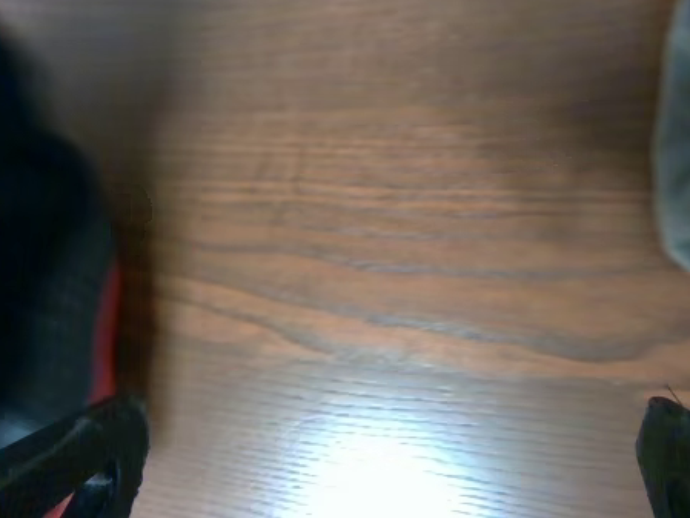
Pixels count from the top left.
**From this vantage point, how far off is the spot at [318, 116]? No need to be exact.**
About 26 centimeters.

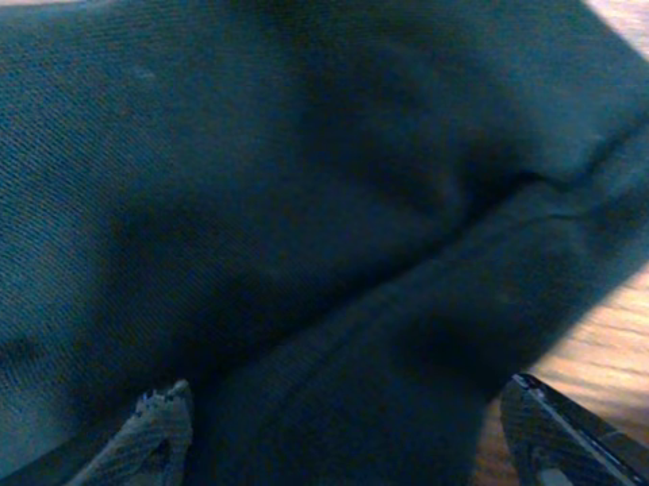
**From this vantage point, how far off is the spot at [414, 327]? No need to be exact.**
About 11 centimeters.

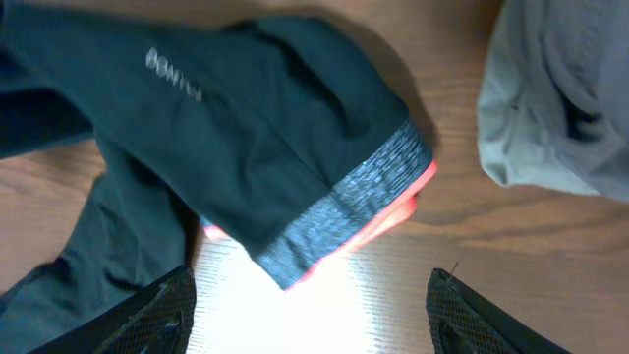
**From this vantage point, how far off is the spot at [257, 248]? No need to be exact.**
About 24 centimeters.

